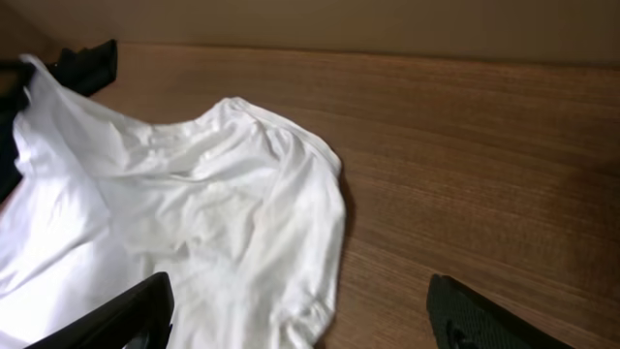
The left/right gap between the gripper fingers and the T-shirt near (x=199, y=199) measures 5.3 inches left.
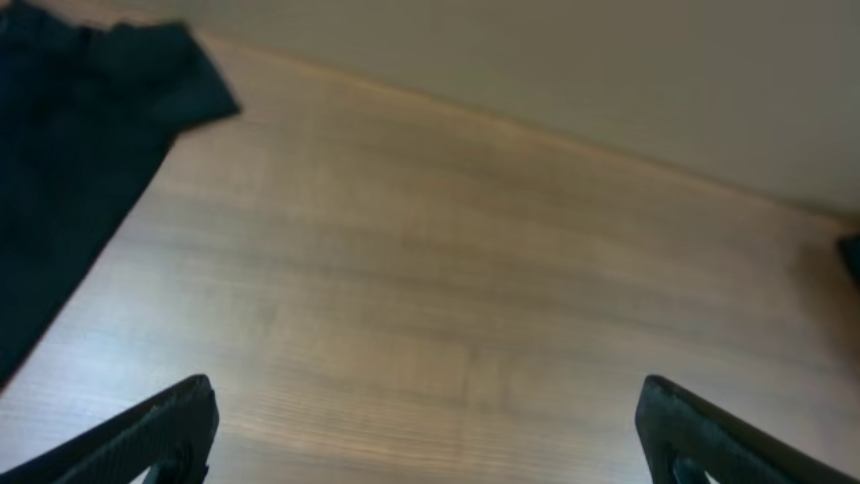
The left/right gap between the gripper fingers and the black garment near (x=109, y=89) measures 11.0 inches left.
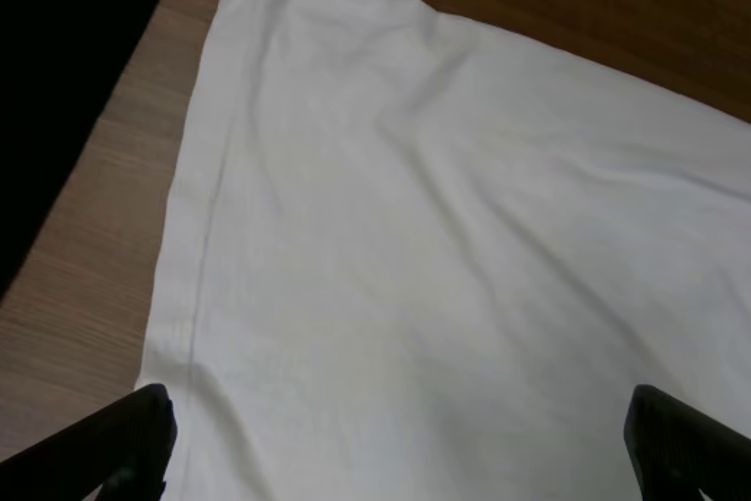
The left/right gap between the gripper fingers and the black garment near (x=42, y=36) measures 7.8 inches left.
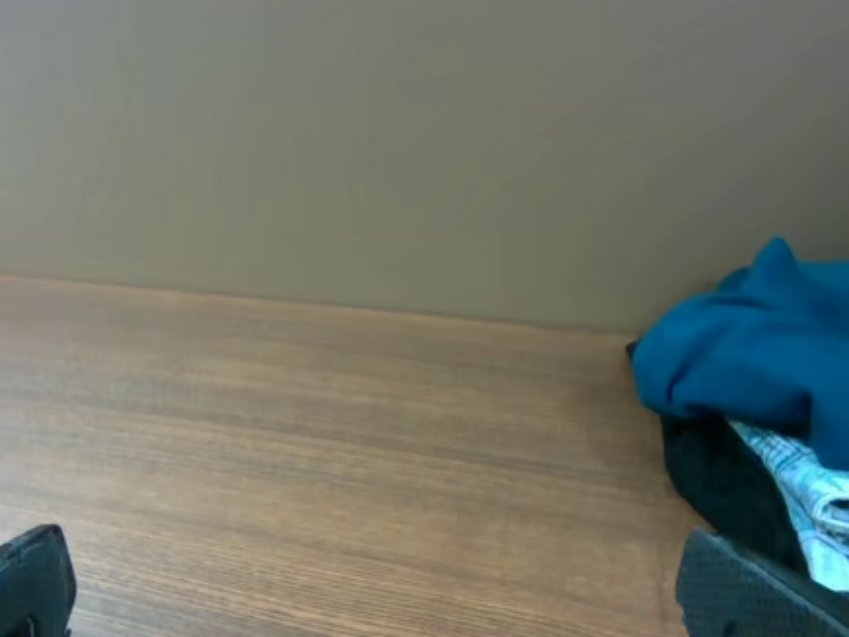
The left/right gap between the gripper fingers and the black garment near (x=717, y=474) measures 7.6 inches right.
